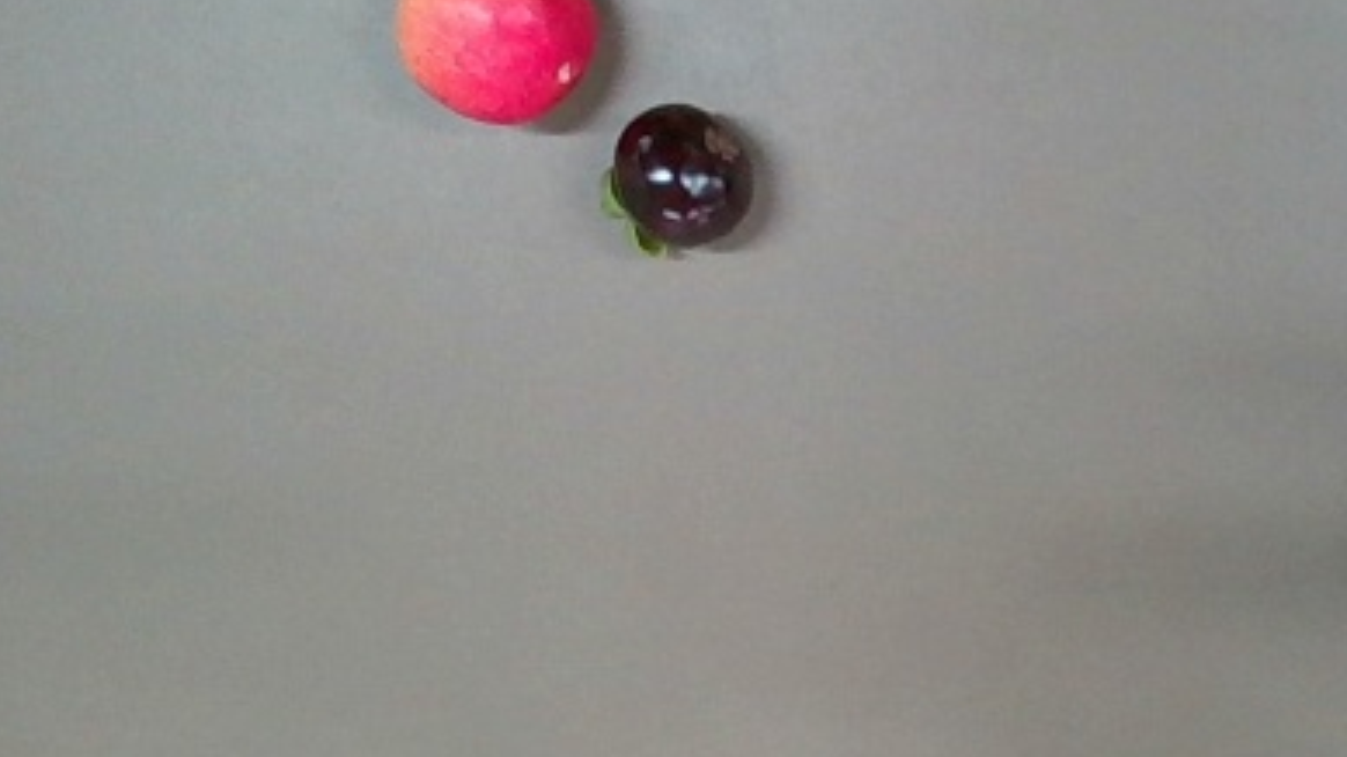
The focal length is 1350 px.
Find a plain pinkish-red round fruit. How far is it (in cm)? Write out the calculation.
Location: (494, 19)
Edges: (397, 29), (595, 29)
Apparent size = 595 - 397 = 198 px
True size ≈ 7.9 cm
Distance = focal length * true size / apparent size = 1350 * 7.9 / 198 = 53.9 cm
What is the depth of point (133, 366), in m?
0.644
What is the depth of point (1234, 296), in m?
0.594
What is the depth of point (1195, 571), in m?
0.616
